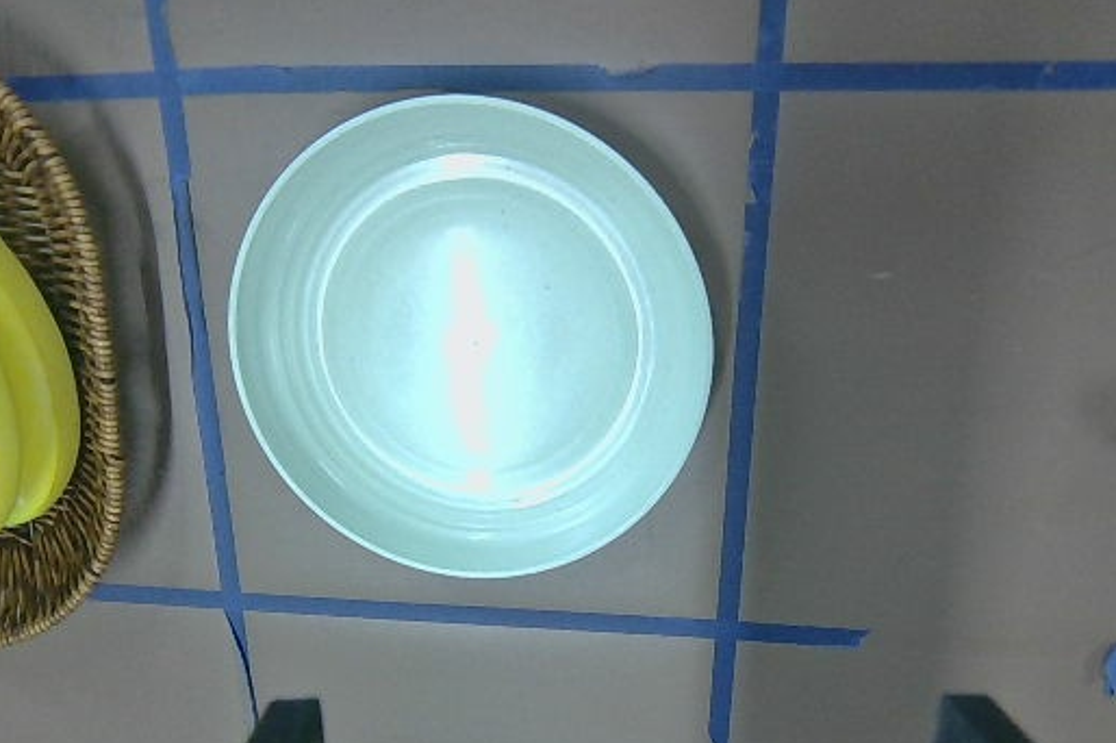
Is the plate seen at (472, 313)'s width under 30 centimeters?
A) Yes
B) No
A
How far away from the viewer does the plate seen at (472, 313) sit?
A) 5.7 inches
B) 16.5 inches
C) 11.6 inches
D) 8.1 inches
B
